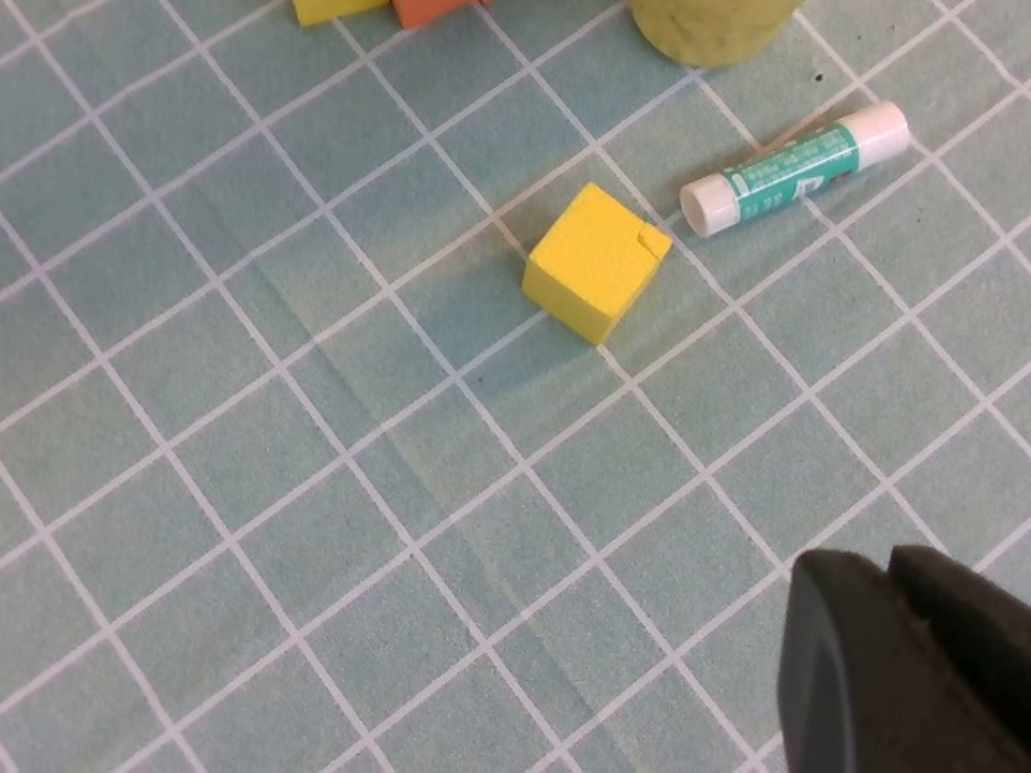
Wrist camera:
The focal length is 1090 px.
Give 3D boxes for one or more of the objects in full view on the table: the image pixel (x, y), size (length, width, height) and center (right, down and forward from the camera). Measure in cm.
1. yellow cube: [594, 262], [3.8, 3.6, 3.5], [2.6, -3.8, 37.4] cm

